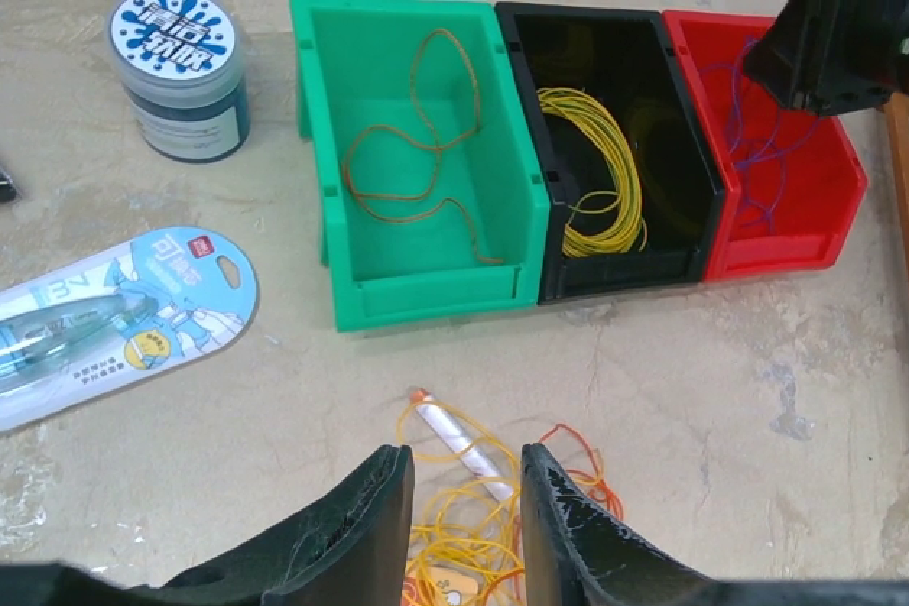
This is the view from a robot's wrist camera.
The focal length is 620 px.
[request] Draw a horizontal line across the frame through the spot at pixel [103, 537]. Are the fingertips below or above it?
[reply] above
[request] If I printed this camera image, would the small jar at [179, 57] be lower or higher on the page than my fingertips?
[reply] higher
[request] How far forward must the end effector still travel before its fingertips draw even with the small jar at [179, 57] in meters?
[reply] 0.245 m
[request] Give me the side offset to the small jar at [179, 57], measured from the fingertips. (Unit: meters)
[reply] 0.156 m to the left
